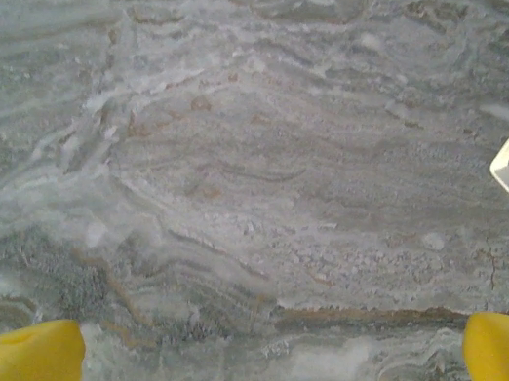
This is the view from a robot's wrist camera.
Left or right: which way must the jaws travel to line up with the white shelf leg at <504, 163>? Right.
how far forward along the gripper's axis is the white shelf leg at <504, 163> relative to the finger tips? 5.3 inches.
